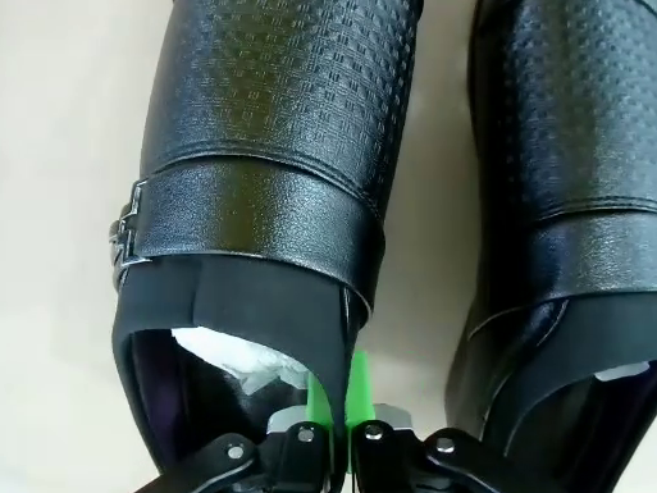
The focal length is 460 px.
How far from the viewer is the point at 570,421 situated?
16.5cm

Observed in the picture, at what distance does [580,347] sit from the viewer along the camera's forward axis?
0.104m

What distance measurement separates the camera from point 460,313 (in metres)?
0.205

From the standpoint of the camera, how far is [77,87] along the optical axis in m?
0.174

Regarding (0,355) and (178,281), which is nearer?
(178,281)

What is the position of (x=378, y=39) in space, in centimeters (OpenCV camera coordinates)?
(1.4, -6.0, 12.4)

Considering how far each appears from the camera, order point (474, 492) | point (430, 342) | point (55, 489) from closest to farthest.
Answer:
1. point (474, 492)
2. point (430, 342)
3. point (55, 489)

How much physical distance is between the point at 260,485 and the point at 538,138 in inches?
4.60

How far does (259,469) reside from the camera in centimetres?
9.5

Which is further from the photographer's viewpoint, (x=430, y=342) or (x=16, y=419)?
(x=16, y=419)

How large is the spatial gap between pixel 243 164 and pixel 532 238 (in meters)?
0.079

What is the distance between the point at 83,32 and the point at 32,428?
24.3 centimetres

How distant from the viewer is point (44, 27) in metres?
0.164

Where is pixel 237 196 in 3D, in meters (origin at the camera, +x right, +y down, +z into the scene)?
(-0.021, -0.012, 0.106)

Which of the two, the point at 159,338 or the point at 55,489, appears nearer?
the point at 159,338

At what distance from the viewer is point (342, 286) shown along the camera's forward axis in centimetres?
11.6

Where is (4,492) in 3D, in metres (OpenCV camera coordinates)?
(-0.270, 0.203, 0.279)

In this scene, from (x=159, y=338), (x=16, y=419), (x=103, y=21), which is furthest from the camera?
(x=16, y=419)

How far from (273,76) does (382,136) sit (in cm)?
3.6

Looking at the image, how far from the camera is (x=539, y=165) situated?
0.121 metres

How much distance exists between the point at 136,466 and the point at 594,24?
1.041ft

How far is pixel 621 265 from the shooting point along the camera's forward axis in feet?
0.336
